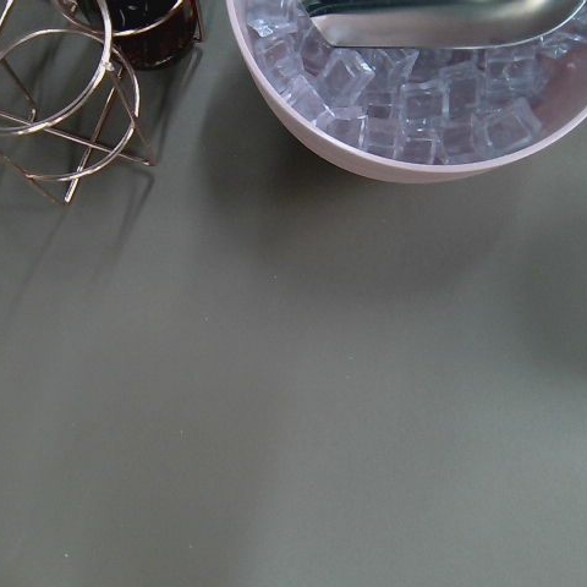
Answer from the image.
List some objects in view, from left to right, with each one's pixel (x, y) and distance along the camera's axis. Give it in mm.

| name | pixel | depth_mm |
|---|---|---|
| dark brown glass | [152, 34] | 331 |
| clear ice cube | [276, 58] | 305 |
| clear ice cube | [300, 93] | 302 |
| clear ice cube | [314, 51] | 308 |
| clear ice cube | [345, 75] | 305 |
| clear ice cube | [346, 125] | 303 |
| clear ice cube | [382, 130] | 306 |
| clear ice cube | [391, 67] | 305 |
| clear ice cube | [420, 146] | 307 |
| clear ice cube | [421, 104] | 307 |
| clear ice cube | [427, 64] | 307 |
| clear ice cube | [459, 143] | 306 |
| clear ice cube | [464, 83] | 307 |
| clear ice cube | [508, 130] | 298 |
| clear ice cube | [511, 72] | 305 |

